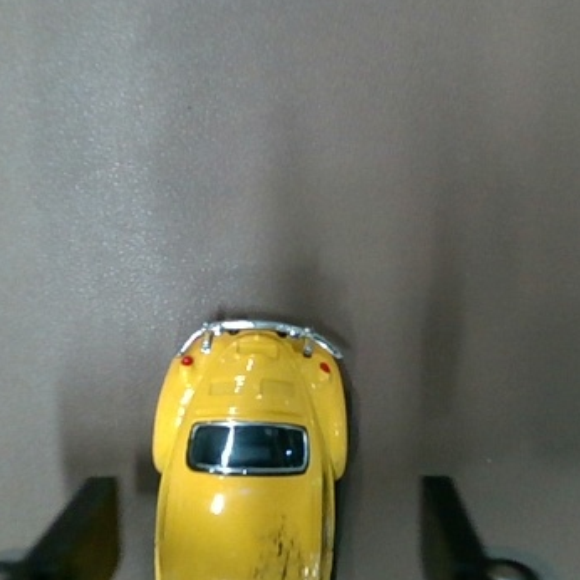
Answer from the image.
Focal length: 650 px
fingertips to the yellow beetle car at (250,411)	0.04 m
